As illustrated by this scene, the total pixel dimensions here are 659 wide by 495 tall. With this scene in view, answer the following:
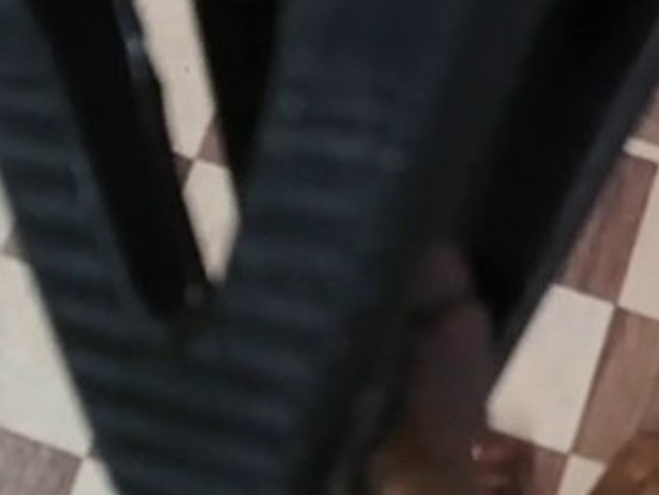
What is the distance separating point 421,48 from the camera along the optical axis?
6.2 cm

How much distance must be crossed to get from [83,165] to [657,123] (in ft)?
0.635

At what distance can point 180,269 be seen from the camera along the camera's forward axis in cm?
8.5

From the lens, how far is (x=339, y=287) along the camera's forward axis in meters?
0.071

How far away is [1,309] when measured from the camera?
0.247 metres

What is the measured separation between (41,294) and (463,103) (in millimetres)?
32

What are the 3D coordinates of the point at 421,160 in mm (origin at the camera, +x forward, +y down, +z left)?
(67, -5, -5)

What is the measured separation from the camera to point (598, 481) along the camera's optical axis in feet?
0.770

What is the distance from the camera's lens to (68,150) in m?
0.079

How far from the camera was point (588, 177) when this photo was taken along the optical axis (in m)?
0.095

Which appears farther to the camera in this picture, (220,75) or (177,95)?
(177,95)

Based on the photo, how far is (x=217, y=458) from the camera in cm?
8.0

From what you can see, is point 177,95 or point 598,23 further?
point 177,95

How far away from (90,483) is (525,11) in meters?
0.192

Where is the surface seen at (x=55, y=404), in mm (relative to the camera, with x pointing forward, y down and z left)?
(244, 30, 53)

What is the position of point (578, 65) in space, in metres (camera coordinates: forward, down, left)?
(0.092, -0.013, -0.018)

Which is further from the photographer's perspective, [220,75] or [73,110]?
[220,75]

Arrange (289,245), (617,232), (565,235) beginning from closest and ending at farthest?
(289,245) < (565,235) < (617,232)

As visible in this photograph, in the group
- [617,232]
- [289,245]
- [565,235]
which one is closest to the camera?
[289,245]

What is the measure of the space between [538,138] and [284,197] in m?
0.031

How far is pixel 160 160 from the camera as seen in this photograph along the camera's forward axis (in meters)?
0.086

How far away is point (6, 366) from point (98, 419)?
168 mm

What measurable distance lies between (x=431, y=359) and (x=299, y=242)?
0.75 inches
